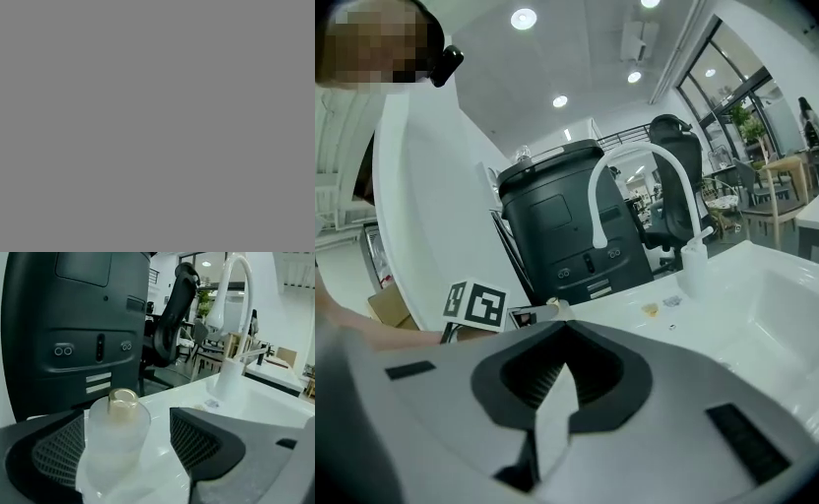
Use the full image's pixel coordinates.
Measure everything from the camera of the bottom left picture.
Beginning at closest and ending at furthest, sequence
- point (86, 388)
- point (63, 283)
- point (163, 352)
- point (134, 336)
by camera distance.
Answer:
point (63, 283) → point (86, 388) → point (134, 336) → point (163, 352)

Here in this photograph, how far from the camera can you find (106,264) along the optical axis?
264mm

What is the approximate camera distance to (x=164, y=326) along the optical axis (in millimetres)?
888

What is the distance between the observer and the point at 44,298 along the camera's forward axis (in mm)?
194

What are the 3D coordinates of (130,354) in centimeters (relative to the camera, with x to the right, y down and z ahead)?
(-10.4, -9.4, 50.7)

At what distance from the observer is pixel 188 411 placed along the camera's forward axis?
0.086m

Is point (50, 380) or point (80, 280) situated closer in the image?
point (80, 280)

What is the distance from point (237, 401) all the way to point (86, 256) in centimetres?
60.5

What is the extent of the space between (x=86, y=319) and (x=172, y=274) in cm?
675.6

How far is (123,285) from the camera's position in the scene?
1.122ft

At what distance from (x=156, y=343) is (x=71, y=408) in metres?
0.675

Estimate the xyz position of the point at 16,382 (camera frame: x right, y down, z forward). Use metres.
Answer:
(-0.346, 0.034, 0.223)

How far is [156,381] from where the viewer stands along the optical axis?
1.352m

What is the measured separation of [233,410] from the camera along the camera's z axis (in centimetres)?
35.4

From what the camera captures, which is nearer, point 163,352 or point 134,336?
point 134,336

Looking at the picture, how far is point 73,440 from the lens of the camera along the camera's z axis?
74mm

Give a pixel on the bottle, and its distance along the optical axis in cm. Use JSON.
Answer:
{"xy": [116, 431], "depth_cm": 11.2}

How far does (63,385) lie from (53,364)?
0.072m
